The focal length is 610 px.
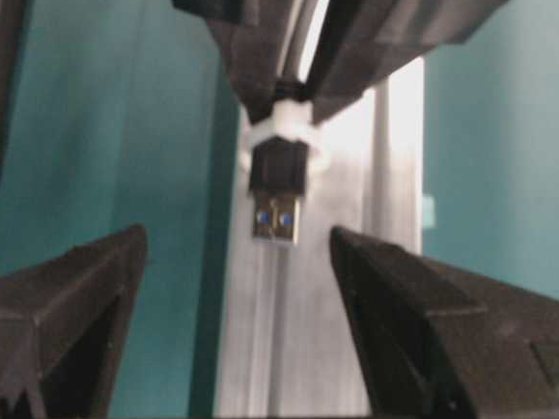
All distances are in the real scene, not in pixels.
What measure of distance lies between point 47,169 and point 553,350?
0.601 ft

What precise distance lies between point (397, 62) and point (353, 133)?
6.9cm

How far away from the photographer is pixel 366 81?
148mm

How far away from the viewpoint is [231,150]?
0.726 feet

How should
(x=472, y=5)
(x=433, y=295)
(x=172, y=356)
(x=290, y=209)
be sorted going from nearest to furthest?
(x=433, y=295), (x=472, y=5), (x=290, y=209), (x=172, y=356)

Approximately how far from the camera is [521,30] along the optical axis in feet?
0.77

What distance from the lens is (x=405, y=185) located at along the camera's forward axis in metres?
0.20

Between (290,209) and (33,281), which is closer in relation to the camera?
(33,281)

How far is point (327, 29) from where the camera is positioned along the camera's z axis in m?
0.14

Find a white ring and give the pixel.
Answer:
(284, 126)

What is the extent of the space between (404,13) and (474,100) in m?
0.12

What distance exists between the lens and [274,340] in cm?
19.0

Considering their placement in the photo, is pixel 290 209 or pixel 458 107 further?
pixel 458 107

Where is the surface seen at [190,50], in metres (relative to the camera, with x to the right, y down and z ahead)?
(-0.033, -0.059, 0.228)

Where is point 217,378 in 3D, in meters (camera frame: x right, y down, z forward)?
(-0.019, 0.051, 0.184)

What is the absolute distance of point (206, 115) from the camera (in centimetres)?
22.3

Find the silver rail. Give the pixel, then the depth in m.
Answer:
[298,347], 0.191 m

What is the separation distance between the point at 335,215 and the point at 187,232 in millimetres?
52

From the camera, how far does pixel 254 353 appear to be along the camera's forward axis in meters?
0.19
